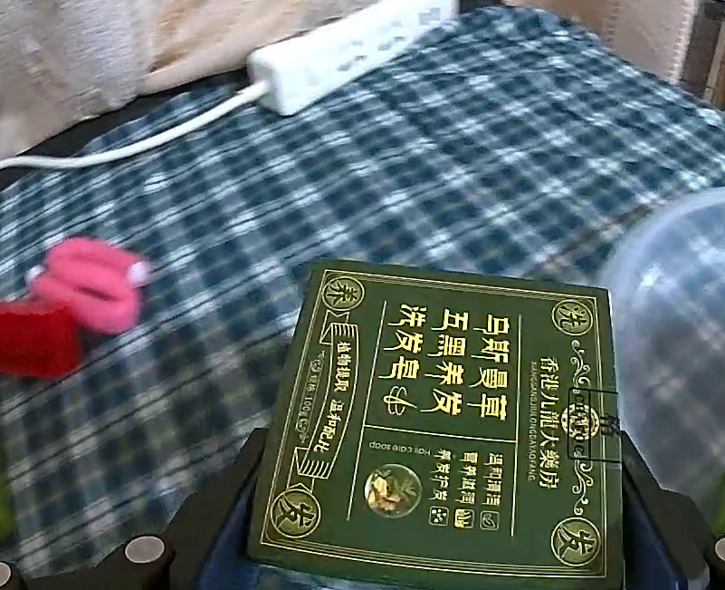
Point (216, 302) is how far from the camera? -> 265 mm.
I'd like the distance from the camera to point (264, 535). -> 89 mm.
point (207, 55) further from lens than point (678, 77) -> No.
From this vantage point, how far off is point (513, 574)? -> 81 mm.
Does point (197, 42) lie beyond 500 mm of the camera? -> No.
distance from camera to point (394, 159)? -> 319 mm.
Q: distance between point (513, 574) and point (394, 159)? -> 269 mm.
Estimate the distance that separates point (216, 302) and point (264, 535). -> 188 mm.
